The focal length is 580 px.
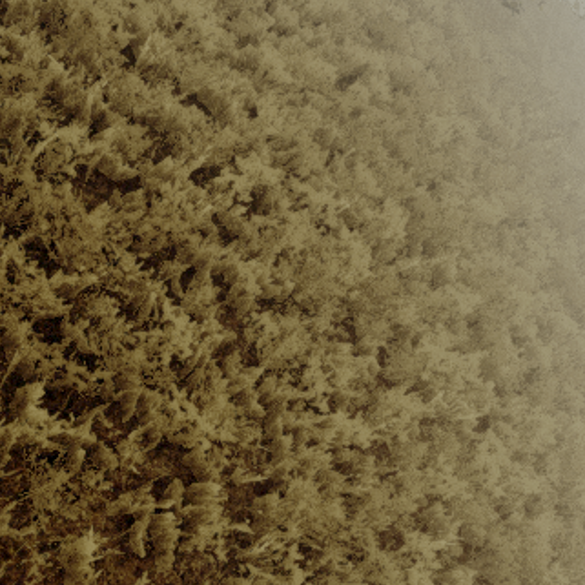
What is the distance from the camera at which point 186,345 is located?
459 centimetres

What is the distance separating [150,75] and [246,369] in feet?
10.7

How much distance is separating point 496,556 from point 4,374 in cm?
489

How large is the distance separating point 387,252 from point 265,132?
7.03ft

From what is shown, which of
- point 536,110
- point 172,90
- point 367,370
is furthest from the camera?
point 536,110

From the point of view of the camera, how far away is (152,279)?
489 centimetres

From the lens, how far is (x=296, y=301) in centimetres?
626

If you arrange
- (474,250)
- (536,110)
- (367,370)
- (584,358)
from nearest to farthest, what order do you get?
(367,370), (474,250), (584,358), (536,110)

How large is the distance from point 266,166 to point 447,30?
8.74m

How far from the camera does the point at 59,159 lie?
496 cm

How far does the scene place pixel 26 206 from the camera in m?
4.54

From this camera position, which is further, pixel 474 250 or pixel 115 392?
pixel 474 250

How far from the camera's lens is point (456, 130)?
34.5 ft

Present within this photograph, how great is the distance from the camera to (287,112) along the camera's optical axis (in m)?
7.03

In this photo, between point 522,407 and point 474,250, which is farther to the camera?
point 474,250

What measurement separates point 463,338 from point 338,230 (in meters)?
2.26

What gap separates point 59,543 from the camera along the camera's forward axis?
3.97 meters

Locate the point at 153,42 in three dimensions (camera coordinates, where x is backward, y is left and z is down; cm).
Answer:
(-619, 135, -252)

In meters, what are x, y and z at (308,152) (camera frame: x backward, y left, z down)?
(-6.56, -0.23, -1.56)

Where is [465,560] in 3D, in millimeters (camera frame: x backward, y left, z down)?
(-6135, -1913, 2929)

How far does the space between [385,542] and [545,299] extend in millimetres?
5800

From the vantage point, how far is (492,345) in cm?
832
